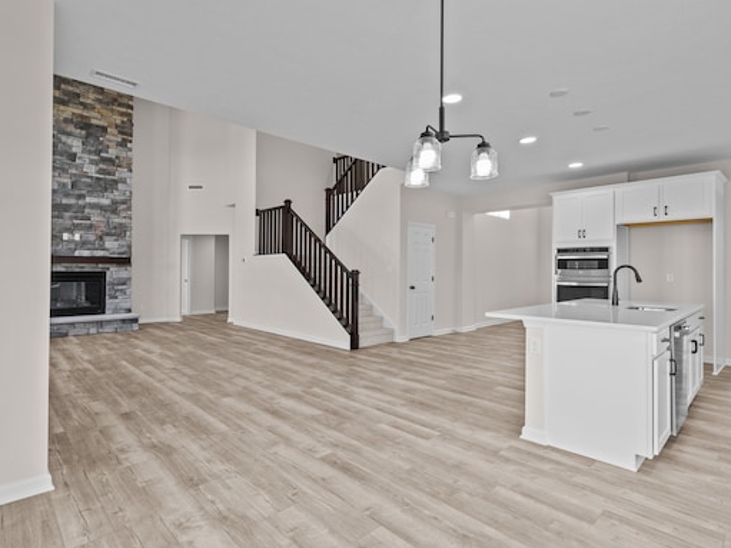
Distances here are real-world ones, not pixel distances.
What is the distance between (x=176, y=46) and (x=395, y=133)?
263 centimetres

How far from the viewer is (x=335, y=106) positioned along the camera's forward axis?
399cm

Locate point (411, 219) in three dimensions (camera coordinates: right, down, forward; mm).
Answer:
(756, -926, 7173)

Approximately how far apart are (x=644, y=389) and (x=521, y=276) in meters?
8.08

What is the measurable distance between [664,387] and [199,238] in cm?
987

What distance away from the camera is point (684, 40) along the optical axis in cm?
289

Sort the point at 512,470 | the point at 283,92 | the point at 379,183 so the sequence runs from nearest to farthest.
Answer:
1. the point at 512,470
2. the point at 283,92
3. the point at 379,183

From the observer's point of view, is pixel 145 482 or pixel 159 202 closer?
pixel 145 482

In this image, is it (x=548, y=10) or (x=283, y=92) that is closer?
(x=548, y=10)

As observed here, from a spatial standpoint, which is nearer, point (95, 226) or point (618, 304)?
point (618, 304)

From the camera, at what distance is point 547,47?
2.96 metres

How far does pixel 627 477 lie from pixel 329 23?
10.9 ft

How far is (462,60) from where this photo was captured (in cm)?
309

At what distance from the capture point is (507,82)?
3.47 meters

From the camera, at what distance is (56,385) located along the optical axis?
158 inches

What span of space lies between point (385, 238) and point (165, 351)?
394 centimetres

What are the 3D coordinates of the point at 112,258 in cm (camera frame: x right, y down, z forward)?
(-489, -30, 766)

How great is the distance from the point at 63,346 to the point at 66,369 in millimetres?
1712

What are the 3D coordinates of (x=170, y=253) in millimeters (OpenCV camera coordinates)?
(-4275, -437, 8799)

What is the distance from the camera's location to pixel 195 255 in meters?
10.4

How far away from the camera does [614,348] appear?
2.83 meters

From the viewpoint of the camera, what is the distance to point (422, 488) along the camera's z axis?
7.77ft

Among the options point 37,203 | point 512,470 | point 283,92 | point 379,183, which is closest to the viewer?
point 37,203
